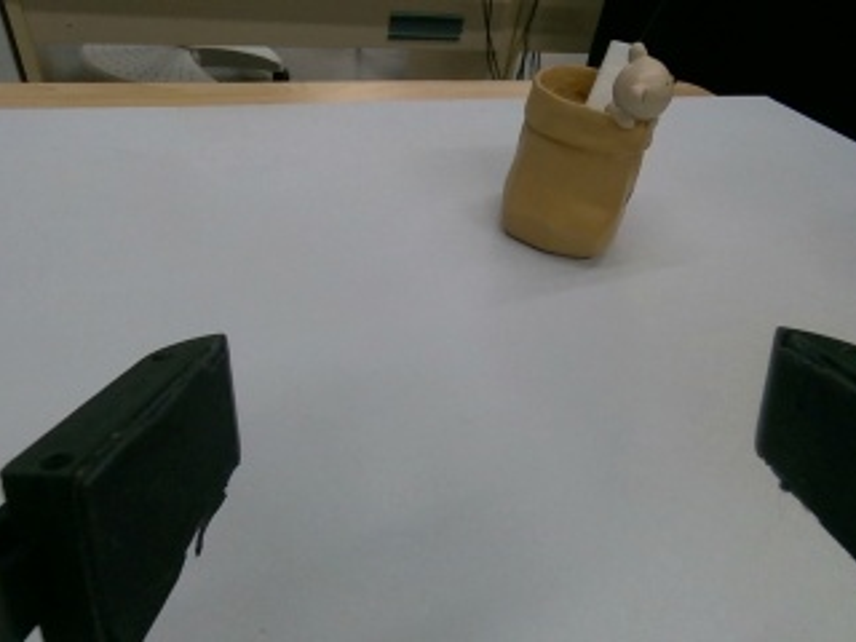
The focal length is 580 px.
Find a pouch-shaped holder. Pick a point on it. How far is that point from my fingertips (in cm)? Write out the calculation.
Where the fingertips would meet: at (486, 359), depth ≈ 11.4 cm
Pouch-shaped holder: at (576, 167), depth ≈ 28.5 cm
Forward = object depth − fingertip depth = 28.5 − 11.4 = 17.1 cm
Right of the fingertips ≈ 5.9 cm
Down from the fingertips ≈ -8.3 cm
Distance = √(forward² + right² + down²) = √(17.1² + 5.9² + (-8.3)²) = 19.9 cm
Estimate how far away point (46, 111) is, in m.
0.341
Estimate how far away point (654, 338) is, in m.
0.274
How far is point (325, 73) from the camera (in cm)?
214.1
